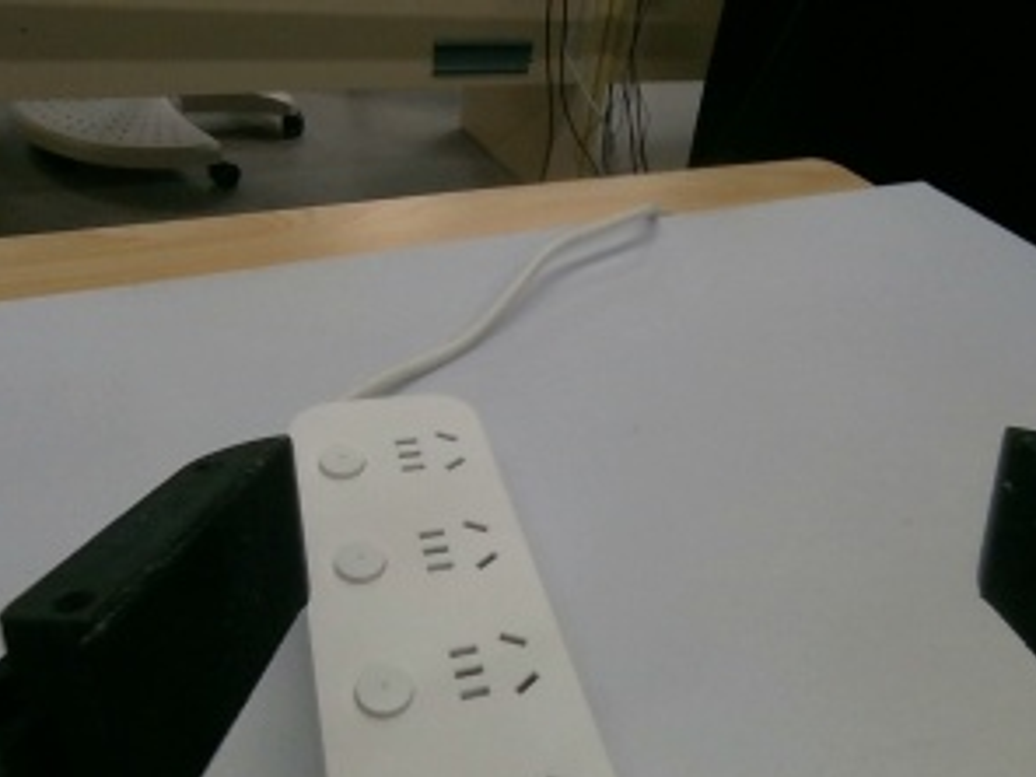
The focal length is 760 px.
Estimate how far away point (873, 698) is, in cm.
25.3
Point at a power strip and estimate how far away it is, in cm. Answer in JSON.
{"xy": [463, 747], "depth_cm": 18.7}
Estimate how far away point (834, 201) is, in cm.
57.1
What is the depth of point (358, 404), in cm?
27.3
